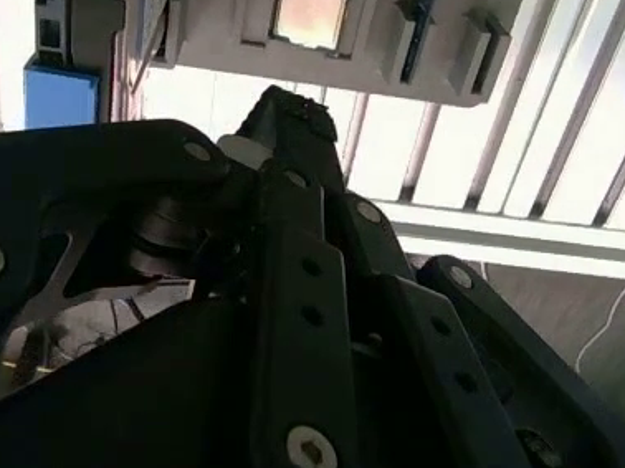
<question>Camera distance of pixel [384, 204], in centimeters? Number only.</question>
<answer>40.0</answer>
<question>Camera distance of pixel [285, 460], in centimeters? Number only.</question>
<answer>6.4</answer>
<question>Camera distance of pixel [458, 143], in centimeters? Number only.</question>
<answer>37.7</answer>
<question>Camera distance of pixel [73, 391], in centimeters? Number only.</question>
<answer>6.7</answer>
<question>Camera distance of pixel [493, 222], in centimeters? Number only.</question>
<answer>41.2</answer>
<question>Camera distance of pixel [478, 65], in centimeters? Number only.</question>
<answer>31.5</answer>
